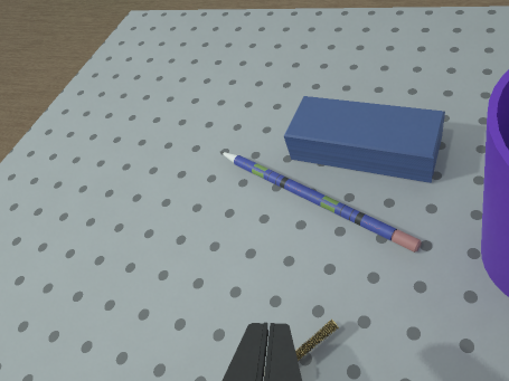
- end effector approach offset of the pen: 3.8 inches
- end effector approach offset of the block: 4.4 inches
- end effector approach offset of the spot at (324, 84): 7.7 inches
